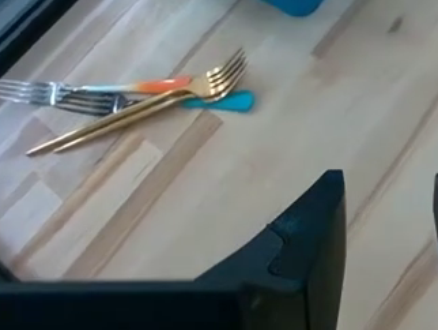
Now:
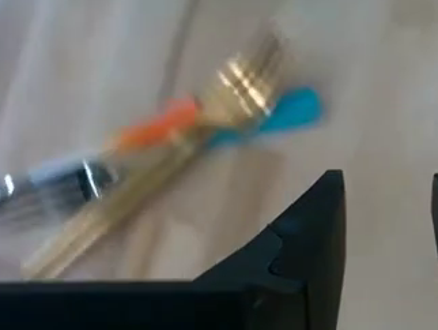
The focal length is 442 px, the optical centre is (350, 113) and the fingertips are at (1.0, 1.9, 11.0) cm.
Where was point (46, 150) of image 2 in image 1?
[100, 80]
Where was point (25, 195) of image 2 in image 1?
[79, 97]
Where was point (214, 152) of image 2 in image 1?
[185, 107]
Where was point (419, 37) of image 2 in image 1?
[321, 85]
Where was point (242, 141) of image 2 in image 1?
[203, 107]
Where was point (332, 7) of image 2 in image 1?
[280, 56]
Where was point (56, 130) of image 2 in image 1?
[111, 70]
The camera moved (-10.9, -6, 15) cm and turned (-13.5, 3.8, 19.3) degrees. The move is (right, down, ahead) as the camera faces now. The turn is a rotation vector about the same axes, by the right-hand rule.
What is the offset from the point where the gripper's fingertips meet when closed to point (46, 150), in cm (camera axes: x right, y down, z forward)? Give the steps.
In image 1: (100, 80)
Lens distortion: small
Without the rotation = (100, 80) rotated by (13.5, -3.8, -19.3) degrees = (39, 67)
Shift in y = 67 - 150 = -83 px
Pixels from centre = 67 - 113 = -46 px
Depth = (focal length · move down - pixels from centre · move ahead) / shift = (442 · (-6) - (-46) · 15) / (-83) = (-2652 - (-690)) / (-83) = -1962 / (-83) = 23.6 cm
Right of the camera ≈ -16.4 cm
Down from the camera ≈ 2.0 cm
Offset = (right, down, depth) - fingertips = (-16.4, 2.0, 23.6) - (1.0, 1.9, 11.0) = (-17.4, 0.1, 12.6) cm
Between the fingers? no
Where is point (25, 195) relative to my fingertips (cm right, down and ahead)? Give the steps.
In image 1: (79, 97)
Lens distortion: small
Without the rotation = (79, 97) rotated by (13.5, -3.8, -19.3) degrees = (26, 92)
Shift in y = 92 - 195 = -103 px
Pixels from centre = 92 - 113 = -21 px
Depth = (focal length · move down - pixels from centre · move ahead) / shift = (442 · (-6) - (-21) · 15) / (-103) = (-2652 - (-315)) / (-103) = -2337 / (-103) = 22.7 cm
Right of the camera ≈ -17.0 cm
Down from the camera ≈ 4.3 cm
Offset = (right, down, depth) - fingertips = (-17.0, 4.3, 22.7) - (1.0, 1.9, 11.0) = (-18.0, 2.4, 11.7) cm
Between the fingers? no
